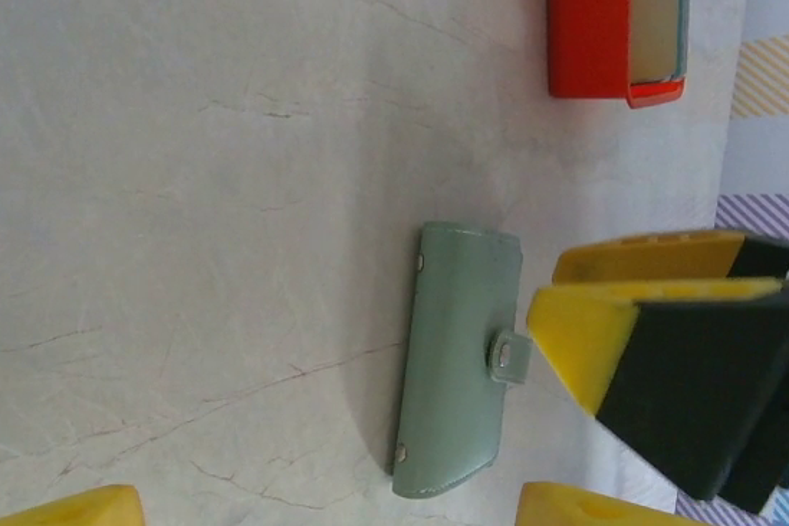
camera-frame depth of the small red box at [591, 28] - 258 millimeters
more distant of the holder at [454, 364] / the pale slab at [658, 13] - the pale slab
